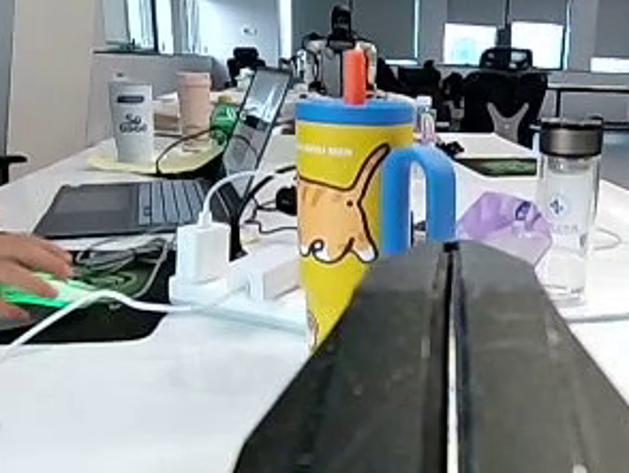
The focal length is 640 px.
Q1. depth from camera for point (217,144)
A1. 141.6 cm from the camera.

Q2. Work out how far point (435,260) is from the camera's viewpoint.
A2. About 8.9 cm from the camera.

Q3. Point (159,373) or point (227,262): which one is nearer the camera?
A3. Point (159,373) is nearer the lens.

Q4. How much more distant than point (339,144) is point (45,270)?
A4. 23.7 cm more distance.

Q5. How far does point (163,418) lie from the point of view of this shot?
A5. Roughly 46.3 cm.

